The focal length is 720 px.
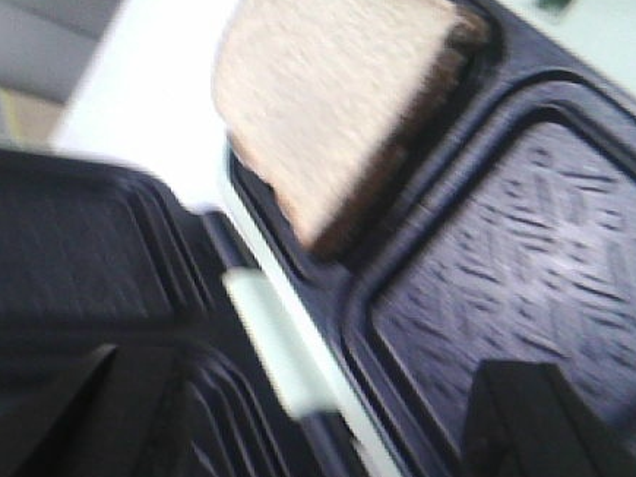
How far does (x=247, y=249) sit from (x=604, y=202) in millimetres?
159

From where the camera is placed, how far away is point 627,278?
0.666ft

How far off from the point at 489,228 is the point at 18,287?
0.532 ft

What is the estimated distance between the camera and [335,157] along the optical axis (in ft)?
0.905

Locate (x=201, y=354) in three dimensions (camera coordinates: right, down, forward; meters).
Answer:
(-0.042, 0.042, 0.259)

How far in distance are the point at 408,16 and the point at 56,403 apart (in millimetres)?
207

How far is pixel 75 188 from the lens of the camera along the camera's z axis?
30.7cm

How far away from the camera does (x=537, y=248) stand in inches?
8.80

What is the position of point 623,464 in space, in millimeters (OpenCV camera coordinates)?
(37, 27, 87)

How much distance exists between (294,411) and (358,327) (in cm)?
4.1

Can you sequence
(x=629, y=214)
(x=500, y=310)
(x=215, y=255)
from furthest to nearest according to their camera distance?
(x=215, y=255) → (x=500, y=310) → (x=629, y=214)

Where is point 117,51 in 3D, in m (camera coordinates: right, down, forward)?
(-0.176, -0.164, 0.638)

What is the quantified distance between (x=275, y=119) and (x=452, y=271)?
11.0 cm

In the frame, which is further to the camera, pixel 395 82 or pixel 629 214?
pixel 395 82

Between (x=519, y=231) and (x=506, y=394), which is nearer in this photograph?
(x=506, y=394)

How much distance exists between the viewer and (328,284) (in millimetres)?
289

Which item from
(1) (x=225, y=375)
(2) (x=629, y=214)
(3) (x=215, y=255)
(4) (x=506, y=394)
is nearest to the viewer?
(4) (x=506, y=394)

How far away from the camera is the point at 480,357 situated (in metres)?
0.234

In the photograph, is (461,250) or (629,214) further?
(461,250)

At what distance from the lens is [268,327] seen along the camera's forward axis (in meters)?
0.286

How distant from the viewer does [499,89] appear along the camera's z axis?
0.808 feet

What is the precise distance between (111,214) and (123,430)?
0.222m

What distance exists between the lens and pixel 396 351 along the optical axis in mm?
261
